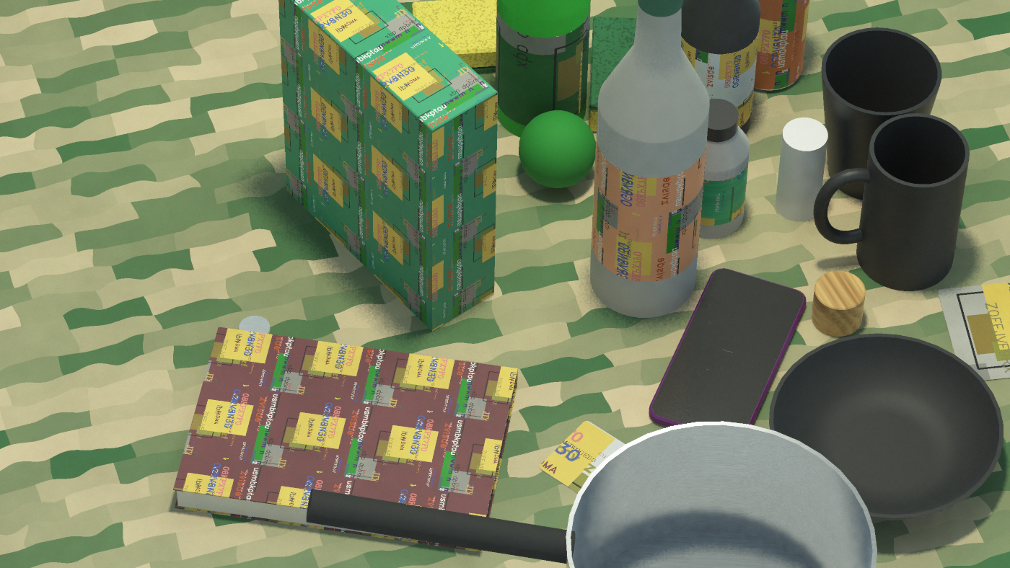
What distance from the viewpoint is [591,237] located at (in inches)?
109.00

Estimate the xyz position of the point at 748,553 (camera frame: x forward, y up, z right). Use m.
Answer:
(2.645, -0.183, 0.165)

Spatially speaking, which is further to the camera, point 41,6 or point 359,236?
point 41,6

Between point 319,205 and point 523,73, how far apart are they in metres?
0.177

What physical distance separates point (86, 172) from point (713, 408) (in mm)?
503

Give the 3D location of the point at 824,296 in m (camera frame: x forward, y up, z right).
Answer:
(2.757, -0.009, 0.225)

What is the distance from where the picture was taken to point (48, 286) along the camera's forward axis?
279.4 cm

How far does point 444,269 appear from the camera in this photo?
272.9 cm

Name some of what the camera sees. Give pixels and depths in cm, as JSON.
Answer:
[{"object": "coin", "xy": [255, 324], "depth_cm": 277.1}, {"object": "bowl", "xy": [893, 421], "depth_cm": 272.0}]

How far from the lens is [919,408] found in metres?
2.726

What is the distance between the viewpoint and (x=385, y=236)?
2754 mm

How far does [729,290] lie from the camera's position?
2.789 meters

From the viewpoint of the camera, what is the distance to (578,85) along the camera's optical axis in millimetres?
2862

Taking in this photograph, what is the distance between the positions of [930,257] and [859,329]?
2.82 inches

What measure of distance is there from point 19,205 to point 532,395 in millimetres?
410

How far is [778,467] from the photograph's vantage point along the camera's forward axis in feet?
8.504
